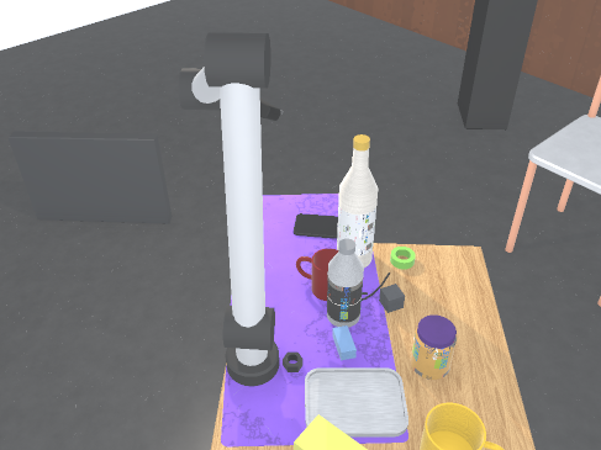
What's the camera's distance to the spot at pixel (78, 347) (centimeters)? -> 208 cm
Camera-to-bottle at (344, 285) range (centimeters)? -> 109 cm
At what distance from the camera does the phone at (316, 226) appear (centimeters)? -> 138 cm
